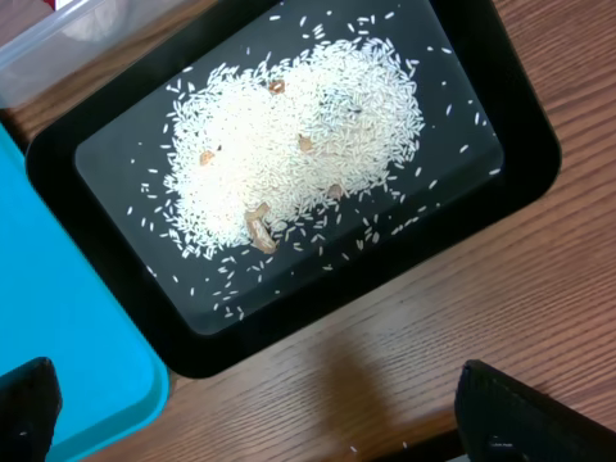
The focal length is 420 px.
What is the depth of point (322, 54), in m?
0.26
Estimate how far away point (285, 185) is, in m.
0.28
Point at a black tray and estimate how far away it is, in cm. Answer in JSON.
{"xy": [84, 173], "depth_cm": 28.9}
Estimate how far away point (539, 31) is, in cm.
25.5
